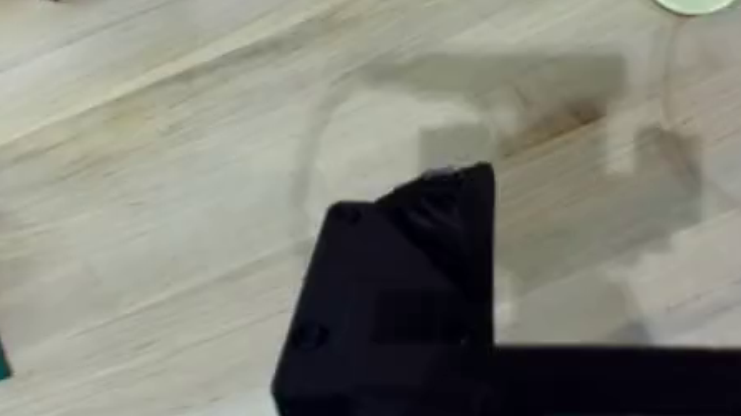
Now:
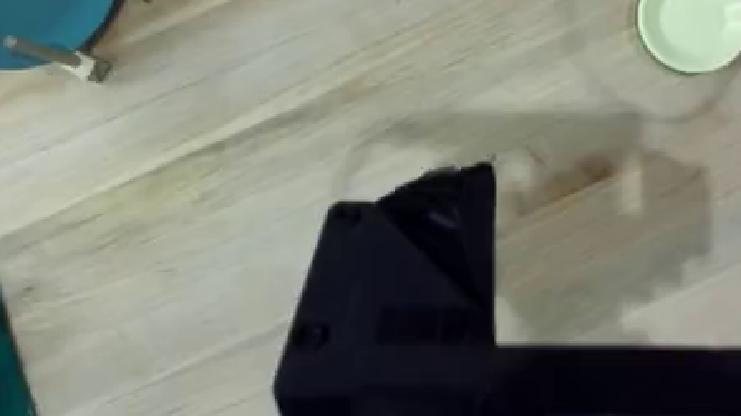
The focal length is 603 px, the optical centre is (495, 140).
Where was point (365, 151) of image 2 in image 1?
[344, 86]
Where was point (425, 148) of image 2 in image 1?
[408, 84]
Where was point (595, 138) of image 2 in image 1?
[585, 79]
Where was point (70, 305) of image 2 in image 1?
[33, 237]
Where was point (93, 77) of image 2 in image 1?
out of view
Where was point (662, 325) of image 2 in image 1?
[643, 271]
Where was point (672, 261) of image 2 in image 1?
[657, 207]
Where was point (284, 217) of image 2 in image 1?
[258, 152]
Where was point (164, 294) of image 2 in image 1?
[133, 227]
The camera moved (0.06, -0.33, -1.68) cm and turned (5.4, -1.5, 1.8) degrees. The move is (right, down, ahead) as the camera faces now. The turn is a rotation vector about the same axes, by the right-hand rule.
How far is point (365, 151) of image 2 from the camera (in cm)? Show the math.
Same point in image 1: (344, 86)
Lens distortion: small
With the camera's turn undone = (344, 86) rotated by (-5.4, 1.5, -1.8) degrees = (360, 148)
Shift in x = 360 − 365 = -5 px, too small to triangulate
Depth ≈ 42.9 cm
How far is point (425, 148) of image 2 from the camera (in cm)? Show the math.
Same point in image 1: (408, 84)
Lens distortion: small
With the camera's turn undone = (408, 84) rotated by (-5.4, 1.5, -1.8) degrees = (424, 144)
Shift in y = 144 − 148 = -4 px, too small to triangulate
Depth ≈ 42.9 cm
